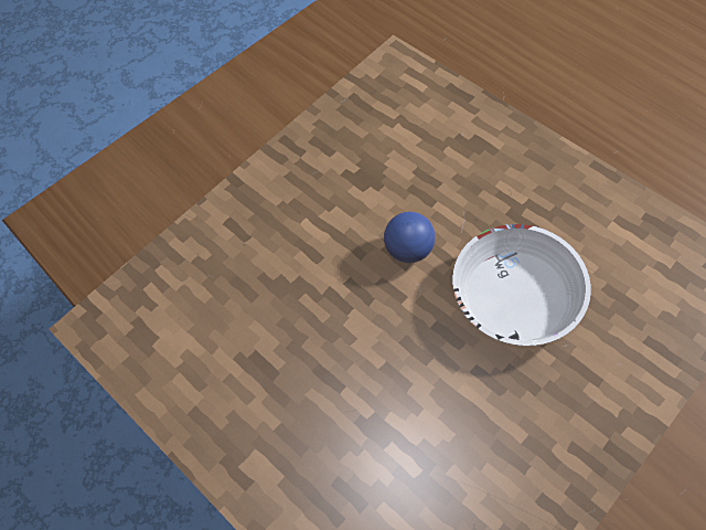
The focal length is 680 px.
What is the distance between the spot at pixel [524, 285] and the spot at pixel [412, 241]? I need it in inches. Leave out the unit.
3.7
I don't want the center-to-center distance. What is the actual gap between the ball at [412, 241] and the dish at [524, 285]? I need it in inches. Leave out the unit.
0.8
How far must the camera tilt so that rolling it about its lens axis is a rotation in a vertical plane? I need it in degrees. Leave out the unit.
61
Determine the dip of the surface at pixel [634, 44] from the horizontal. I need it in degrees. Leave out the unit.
0
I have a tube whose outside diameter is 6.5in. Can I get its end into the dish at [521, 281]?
No.
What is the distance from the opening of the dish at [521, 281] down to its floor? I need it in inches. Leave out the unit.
0.9
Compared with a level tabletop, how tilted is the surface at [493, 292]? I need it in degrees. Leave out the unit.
0
